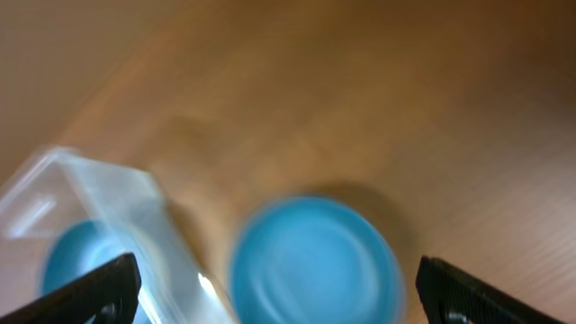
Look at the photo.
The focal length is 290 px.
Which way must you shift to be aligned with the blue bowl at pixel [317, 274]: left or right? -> right
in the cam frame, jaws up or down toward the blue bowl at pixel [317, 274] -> down
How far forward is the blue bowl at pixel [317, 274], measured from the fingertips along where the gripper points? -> 8.2in
